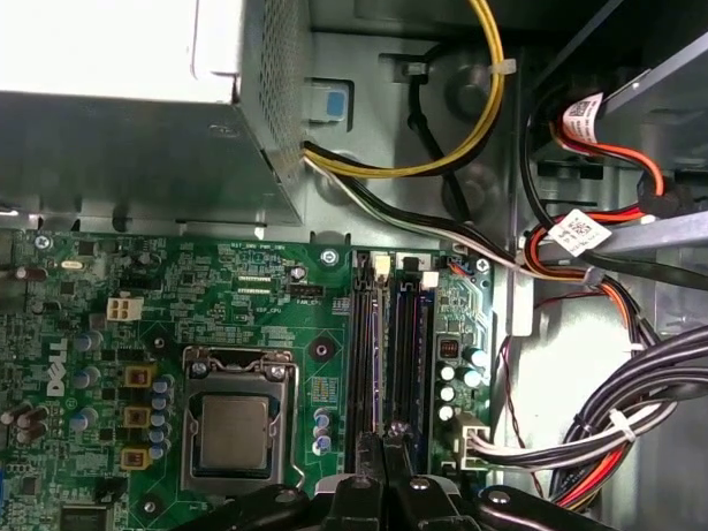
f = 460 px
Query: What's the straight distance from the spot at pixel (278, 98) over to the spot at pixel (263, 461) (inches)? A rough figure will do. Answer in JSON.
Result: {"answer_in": 6}
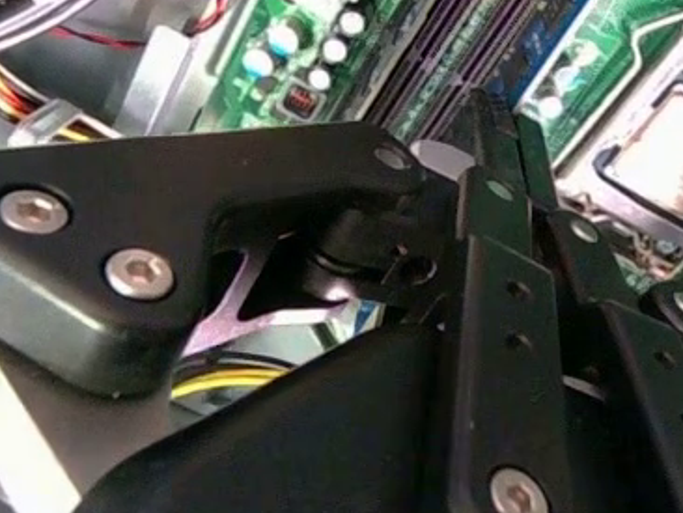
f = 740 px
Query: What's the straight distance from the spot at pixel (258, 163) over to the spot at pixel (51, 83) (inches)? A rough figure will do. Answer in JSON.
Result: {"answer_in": 6}
